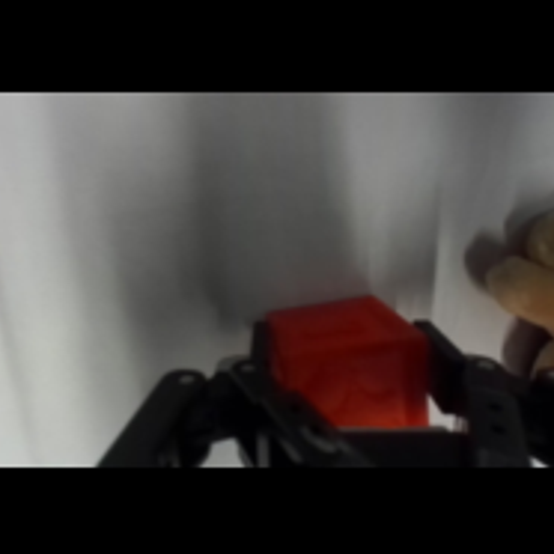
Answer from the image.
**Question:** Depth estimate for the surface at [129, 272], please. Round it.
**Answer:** Approximately 0.16 meters.

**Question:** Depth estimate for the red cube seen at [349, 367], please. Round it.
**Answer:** Approximately 0.12 meters.

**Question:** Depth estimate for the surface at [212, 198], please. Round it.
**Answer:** Approximately 0.16 meters.

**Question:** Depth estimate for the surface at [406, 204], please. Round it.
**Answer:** Approximately 0.17 meters.

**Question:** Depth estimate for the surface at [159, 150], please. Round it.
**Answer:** Approximately 0.15 meters.

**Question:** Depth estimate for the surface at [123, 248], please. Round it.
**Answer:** Approximately 0.16 meters.

